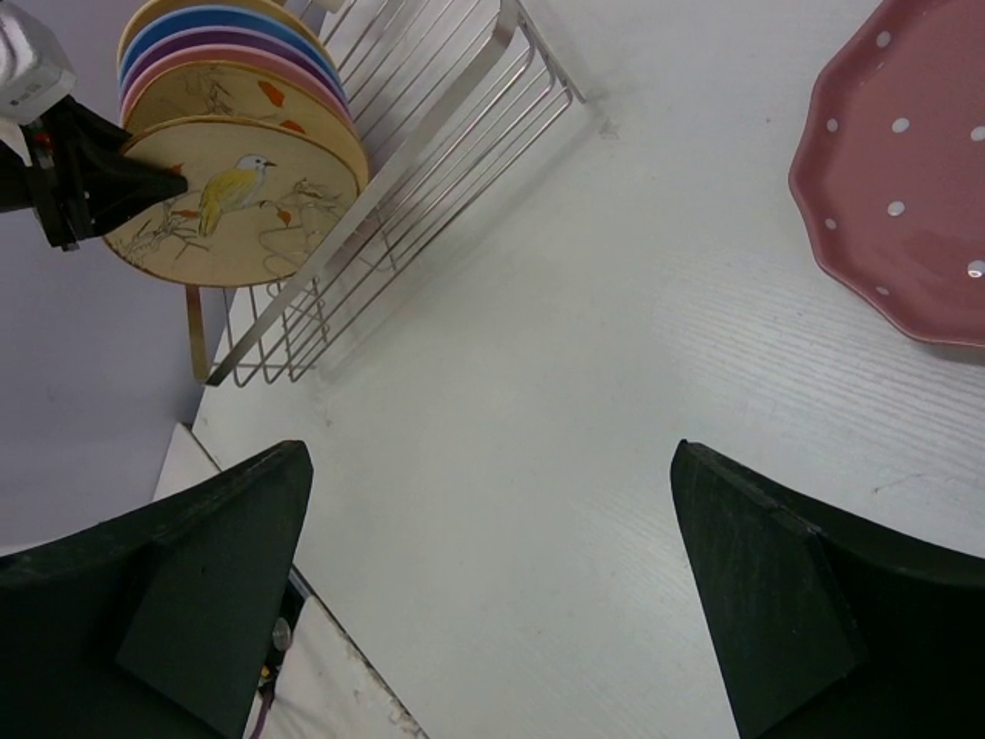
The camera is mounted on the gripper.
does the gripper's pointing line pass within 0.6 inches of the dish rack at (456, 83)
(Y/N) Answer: N
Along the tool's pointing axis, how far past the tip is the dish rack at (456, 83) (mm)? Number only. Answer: 271
